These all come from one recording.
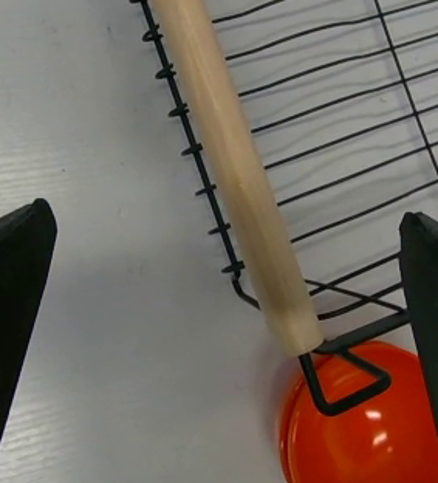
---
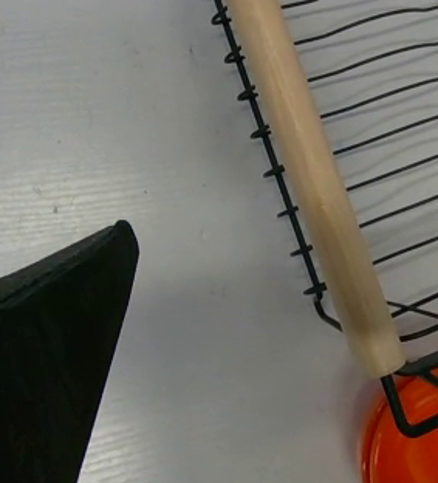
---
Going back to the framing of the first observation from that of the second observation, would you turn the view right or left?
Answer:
Right
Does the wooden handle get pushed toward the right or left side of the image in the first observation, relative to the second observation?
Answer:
Left
